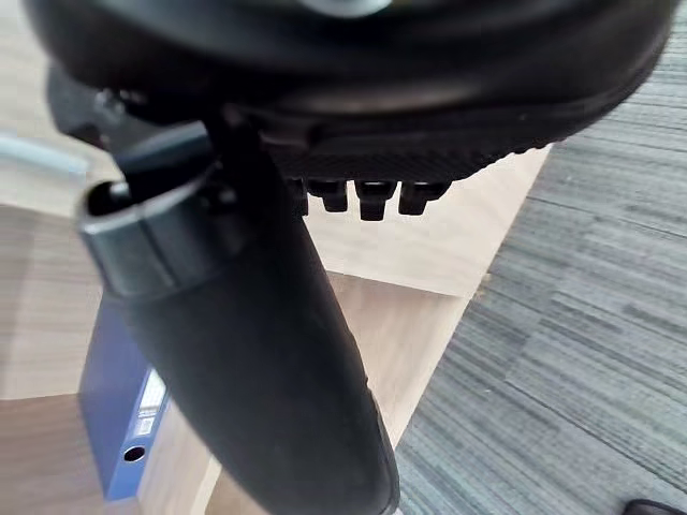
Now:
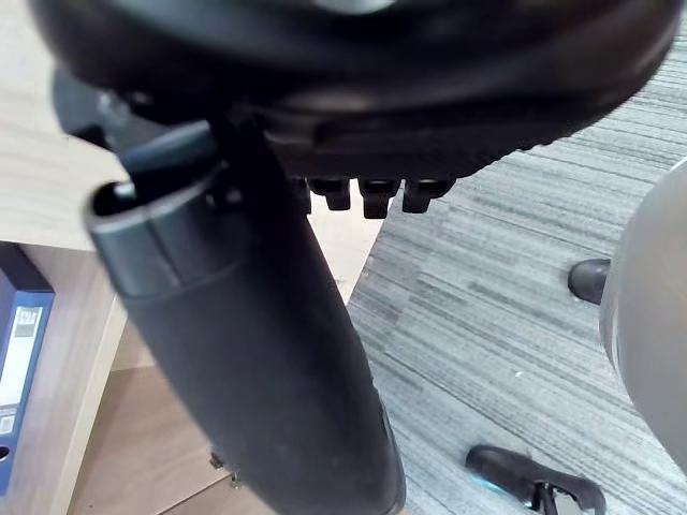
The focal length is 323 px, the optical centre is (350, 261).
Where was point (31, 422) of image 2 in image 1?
[171, 425]
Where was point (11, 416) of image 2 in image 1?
[151, 418]
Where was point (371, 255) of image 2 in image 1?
[489, 272]
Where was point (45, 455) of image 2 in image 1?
[185, 461]
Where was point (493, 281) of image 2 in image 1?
[657, 305]
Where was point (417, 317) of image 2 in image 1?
[550, 343]
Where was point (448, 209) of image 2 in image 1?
[592, 220]
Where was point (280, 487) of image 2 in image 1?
on the gripper
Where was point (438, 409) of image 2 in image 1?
[581, 455]
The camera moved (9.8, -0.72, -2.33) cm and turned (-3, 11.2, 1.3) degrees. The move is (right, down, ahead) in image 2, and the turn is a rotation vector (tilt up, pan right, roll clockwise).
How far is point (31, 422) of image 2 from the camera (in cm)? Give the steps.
Match in image 1: (171, 425)
Lens distortion: too large to triangulate
Depth by eye ≈ 39.4 cm
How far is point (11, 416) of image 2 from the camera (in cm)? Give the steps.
Match in image 1: (151, 418)
Lens distortion: too large to triangulate
Depth by eye ≈ 40.0 cm
